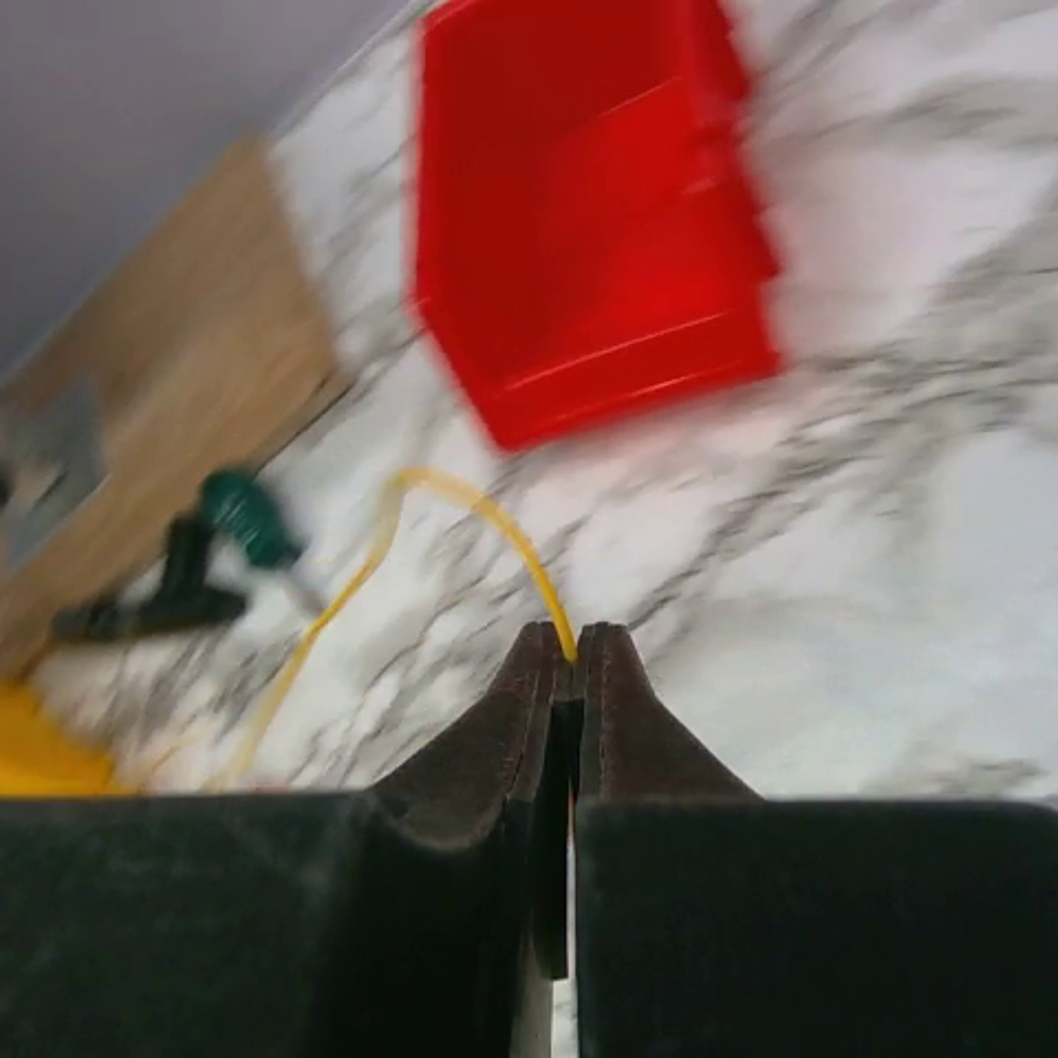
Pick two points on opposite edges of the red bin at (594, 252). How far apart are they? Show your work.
Physical size ≈ 12.5 cm
Edge pixels: (418, 225), (759, 217)
Size in pixels = √((759 - 418)² + (225 - 217)²) = 341 px
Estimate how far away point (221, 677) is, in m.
0.426
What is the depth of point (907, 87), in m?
0.326
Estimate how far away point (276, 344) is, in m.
0.454
